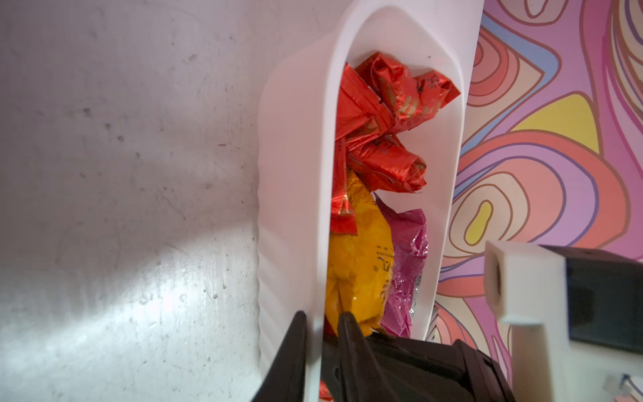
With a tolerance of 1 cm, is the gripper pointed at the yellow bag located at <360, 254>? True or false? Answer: False.
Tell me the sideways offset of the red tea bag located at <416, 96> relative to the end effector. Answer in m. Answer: 0.059 m right.
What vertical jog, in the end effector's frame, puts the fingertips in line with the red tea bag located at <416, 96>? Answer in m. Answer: 0.077 m up.
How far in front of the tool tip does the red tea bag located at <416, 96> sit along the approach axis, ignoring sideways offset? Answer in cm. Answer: 9.1 cm.
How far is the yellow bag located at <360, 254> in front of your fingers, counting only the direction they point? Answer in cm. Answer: 4.8 cm.
